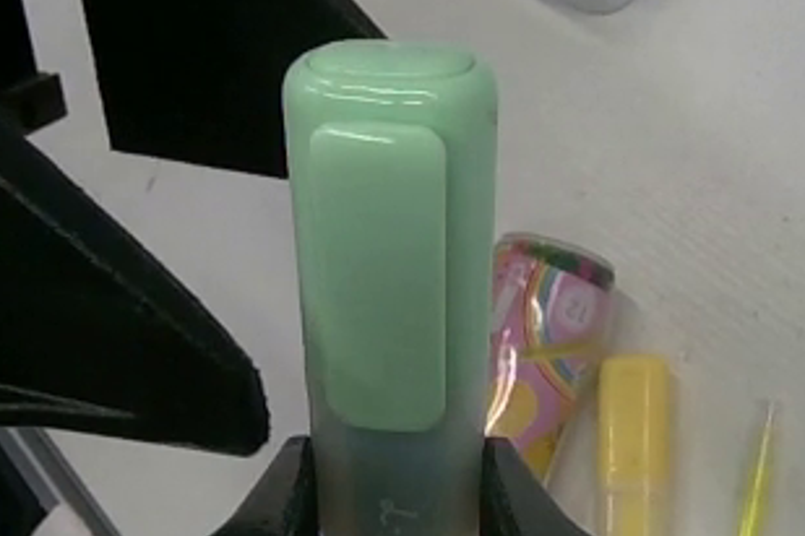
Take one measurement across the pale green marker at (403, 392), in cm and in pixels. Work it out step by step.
Real span: about 2.1 cm
Opposite edges: (308, 392), (485, 392)
Span in the image = 485 - 308 = 177 px
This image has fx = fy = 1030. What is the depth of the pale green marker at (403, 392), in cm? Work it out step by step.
Depth = focal length * real span / span in the image = 1030 * 2.1 / 177 = 12.2 cm
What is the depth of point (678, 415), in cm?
34.8
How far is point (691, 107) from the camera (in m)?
0.373
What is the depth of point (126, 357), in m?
0.116
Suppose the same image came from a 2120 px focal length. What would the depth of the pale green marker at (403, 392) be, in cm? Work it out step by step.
Depth = focal length * real span / span in the image = 2120 * 2.1 / 177 = 25.2 cm
